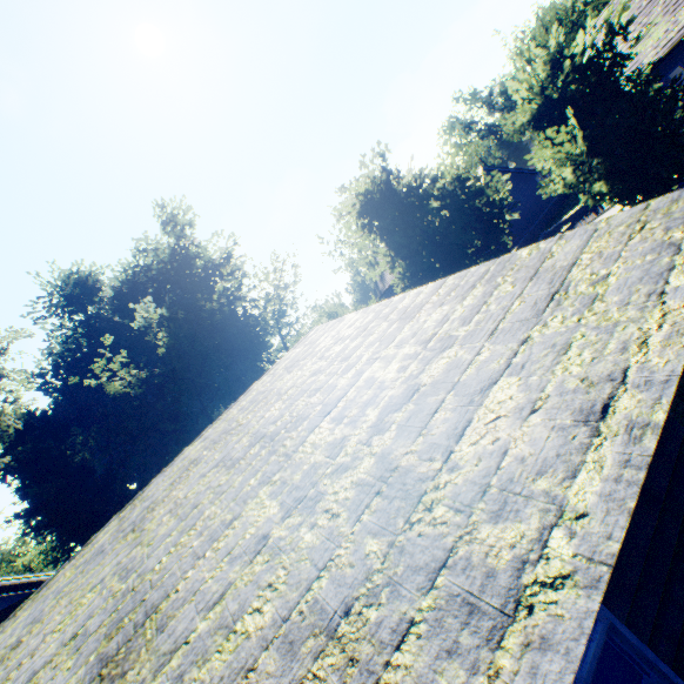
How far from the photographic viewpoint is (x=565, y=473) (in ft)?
5.83

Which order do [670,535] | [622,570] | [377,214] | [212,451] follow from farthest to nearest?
[377,214] > [212,451] > [670,535] > [622,570]

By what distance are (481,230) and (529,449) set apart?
12.2 meters

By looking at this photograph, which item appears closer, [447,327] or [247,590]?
[247,590]

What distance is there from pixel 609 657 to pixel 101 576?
20.6 ft

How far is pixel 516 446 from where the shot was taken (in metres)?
2.09

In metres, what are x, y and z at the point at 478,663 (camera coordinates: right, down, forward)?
(0.49, 1.16, 1.39)

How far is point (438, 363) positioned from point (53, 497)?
3953cm

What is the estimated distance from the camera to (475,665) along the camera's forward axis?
1390 millimetres

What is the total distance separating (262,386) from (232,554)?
4.79m

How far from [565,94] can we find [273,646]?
10.9 m

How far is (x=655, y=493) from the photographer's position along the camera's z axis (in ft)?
11.7

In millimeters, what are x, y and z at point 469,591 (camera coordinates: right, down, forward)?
(536, 1053, 1618)

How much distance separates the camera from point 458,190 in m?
12.1

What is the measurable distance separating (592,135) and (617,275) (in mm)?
6511

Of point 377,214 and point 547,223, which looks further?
point 547,223

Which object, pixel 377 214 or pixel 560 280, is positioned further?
pixel 377 214

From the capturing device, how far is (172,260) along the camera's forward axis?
152 ft

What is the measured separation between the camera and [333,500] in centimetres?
281

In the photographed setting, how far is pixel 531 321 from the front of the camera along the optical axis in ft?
9.93

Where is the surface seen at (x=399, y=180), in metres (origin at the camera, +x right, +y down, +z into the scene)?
(1.92, -5.52, 12.80)

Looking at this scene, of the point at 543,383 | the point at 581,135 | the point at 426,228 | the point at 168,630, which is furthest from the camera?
the point at 426,228

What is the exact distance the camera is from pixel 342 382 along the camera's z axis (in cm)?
476
